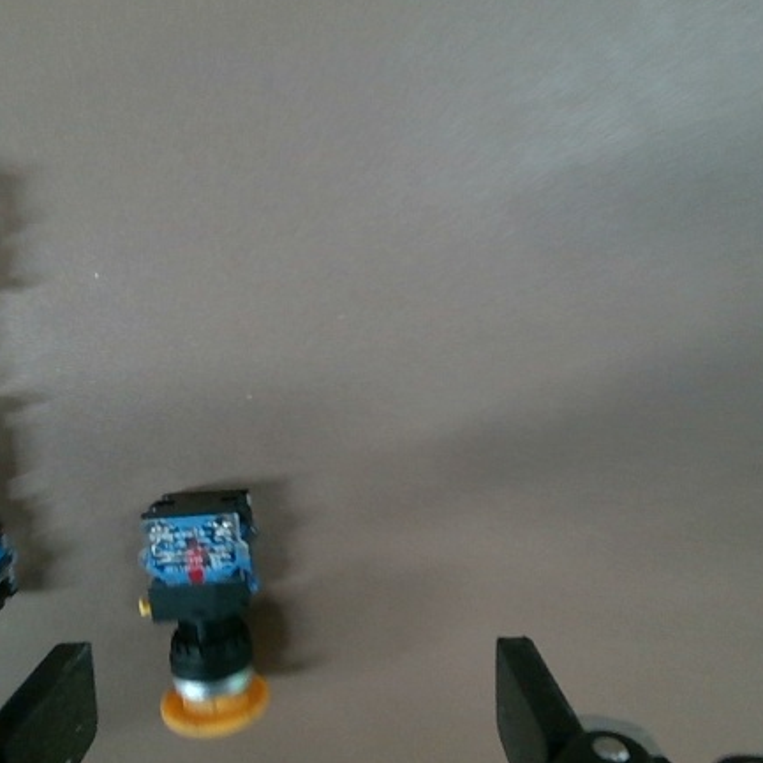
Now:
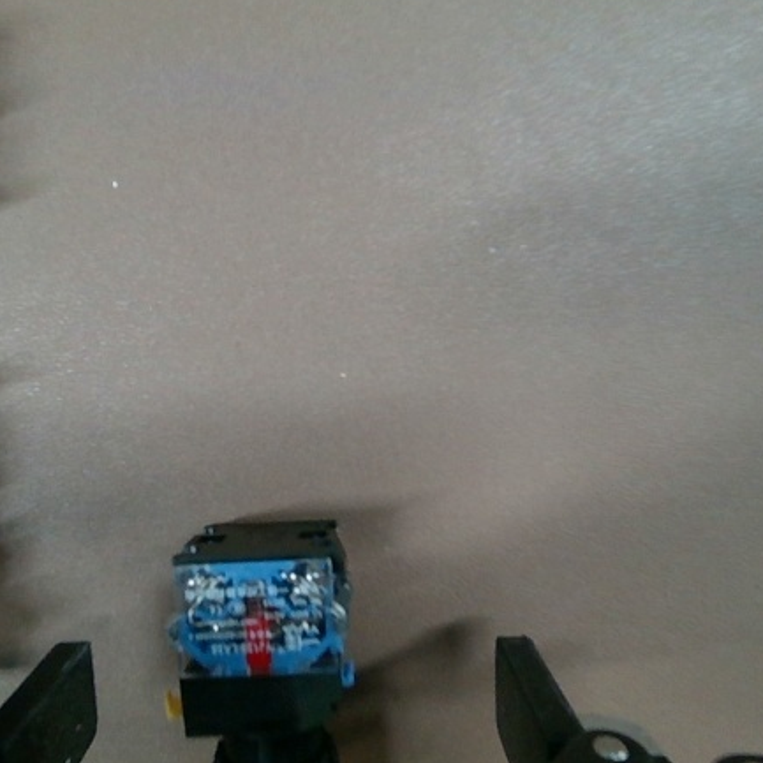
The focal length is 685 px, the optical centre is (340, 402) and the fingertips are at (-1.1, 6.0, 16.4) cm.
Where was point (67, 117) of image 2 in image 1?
[64, 231]
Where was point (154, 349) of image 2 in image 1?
[125, 382]
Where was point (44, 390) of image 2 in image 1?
[54, 408]
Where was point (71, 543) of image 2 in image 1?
[75, 507]
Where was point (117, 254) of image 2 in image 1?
[99, 320]
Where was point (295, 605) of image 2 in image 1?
[216, 542]
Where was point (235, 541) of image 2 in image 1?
[180, 504]
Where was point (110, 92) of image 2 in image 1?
[92, 214]
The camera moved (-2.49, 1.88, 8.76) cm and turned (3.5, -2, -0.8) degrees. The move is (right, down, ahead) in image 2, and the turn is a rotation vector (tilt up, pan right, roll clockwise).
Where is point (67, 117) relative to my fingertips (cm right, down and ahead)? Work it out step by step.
Same point in image 1: (64, 231)
Lens distortion: small
Without the rotation = (64, 231) rotated by (-3.5, 2, 0.8) degrees = (97, 273)
Parallax in y = 273 - 117 = 156 px
Pixels from centre = 273 - 402 = -129 px
Depth = (focal length × move down - pixels from centre × move ahead) / parallax = (685 × 1.88 - (-129) × 8.76) / 156 = (1287.8 - (-1130.04)) / 156 = 2417.84 / 156 = 15.5 cm
Right of the camera = (x - centre x) × depth / focal length = (67 - 340) × 15.5 / 685 = -6.2 cm
Down from the camera = (y - centre y) × depth / focal length = (117 - 402) × 15.5 / 685 = -6.4 cm
From the fingertips = (right, down, depth) - fingertips = (-6.2, -6.4, 15.5) - (-1.1, 6.0, 16.4) = (-5.1, -12.4, -0.9) cm
Is that point where the fingertips would close? no
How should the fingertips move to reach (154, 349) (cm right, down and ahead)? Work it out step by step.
Same point in image 1: (125, 382)
Lens distortion: small
Without the rotation = (125, 382) rotated by (-3.5, 2, 0.8) degrees = (151, 421)
Parallax in y = 421 - 349 = 72 px
Pixels from centre = 421 - 402 = 19 px
Depth = (focal length × move down - pixels from centre × move ahead) / parallax = (685 × 1.88 - 19 × 8.76) / 72 = (1287.8 - 166.44) / 72 = 1121.36 / 72 = 15.6 cm
Right of the camera = (x - centre x) × depth / focal length = (154 - 340) × 15.6 / 685 = -4.2 cm
Down from the camera = (y - centre y) × depth / focal length = (349 - 402) × 15.6 / 685 = -1.2 cm
From the fingertips = (right, down, depth) - fingertips = (-4.2, -1.2, 15.6) - (-1.1, 6.0, 16.4) = (-3.1, -7.2, -0.8) cm
Is that point where the fingertips would close? no
